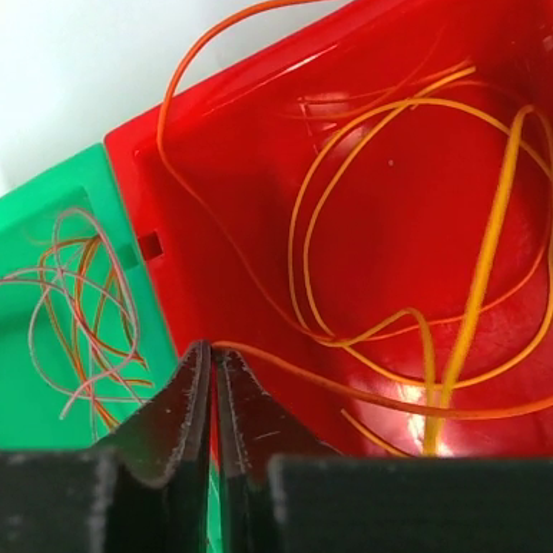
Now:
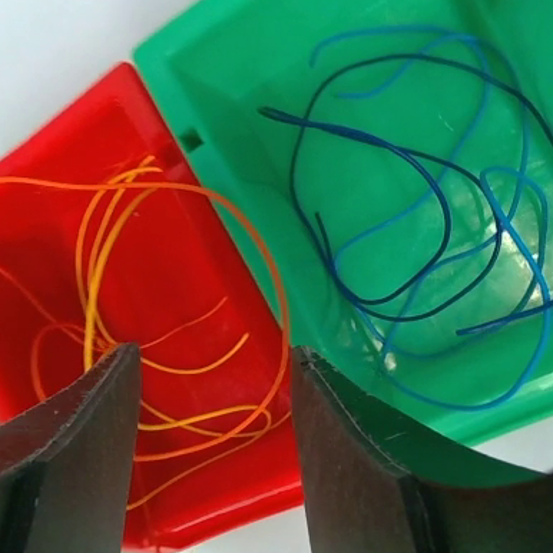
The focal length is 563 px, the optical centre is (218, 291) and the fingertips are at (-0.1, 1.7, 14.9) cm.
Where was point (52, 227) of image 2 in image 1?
[270, 166]
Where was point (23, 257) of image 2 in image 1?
[234, 199]
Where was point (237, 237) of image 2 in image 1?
out of view
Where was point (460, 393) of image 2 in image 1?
out of view
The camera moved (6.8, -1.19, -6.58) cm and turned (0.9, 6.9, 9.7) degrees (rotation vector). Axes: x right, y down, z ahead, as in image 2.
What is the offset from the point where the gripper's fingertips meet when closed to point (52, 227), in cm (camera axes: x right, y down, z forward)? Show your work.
Match in image 1: (270, 166)
Lens distortion: small
Corrected for the turn = (270, 166) rotated by (-0.9, -6.9, -9.7) degrees = (181, 174)
Shift in x = 181 - 52 = 129 px
Pixels from centre = 181 - 218 = -37 px
Depth = (focal length · move right - pixels from centre · move ahead) / shift = (563 · 6.8 - (-37) · (-6.58)) / 129 = (3828.4 - 243.46) / 129 = 3584.94 / 129 = 27.8 cm
Right of the camera = (x - centre x) · depth / focal length = (52 - 218) · 27.8 / 563 = -8.2 cm
Down from the camera = (y - centre y) · depth / focal length = (227 - 291) · 27.8 / 563 = -3.2 cm
From the fingertips = (right, down, depth) - fingertips = (-8.2, -3.2, 27.8) - (-0.1, 1.7, 14.9) = (-8.1, -4.9, 12.9) cm
Is that point where the fingertips would close? no
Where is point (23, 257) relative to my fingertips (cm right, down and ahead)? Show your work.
Match in image 1: (234, 199)
Lens distortion: small
Corrected for the turn = (234, 199) rotated by (-0.9, -6.9, -9.7) degrees = (151, 212)
Shift in x = 151 - 23 = 128 px
Pixels from centre = 151 - 218 = -67 px
Depth = (focal length · move right - pixels from centre · move ahead) / shift = (563 · 6.8 - (-67) · (-6.58)) / 128 = (3828.4 - 440.86) / 128 = 3387.54 / 128 = 26.5 cm
Right of the camera = (x - centre x) · depth / focal length = (23 - 218) · 26.5 / 563 = -9.2 cm
Down from the camera = (y - centre y) · depth / focal length = (257 - 291) · 26.5 / 563 = -1.6 cm
From the fingertips = (right, down, depth) - fingertips = (-9.2, -1.6, 26.5) - (-0.1, 1.7, 14.9) = (-9.1, -3.3, 11.6) cm
Is that point where the fingertips would close? no
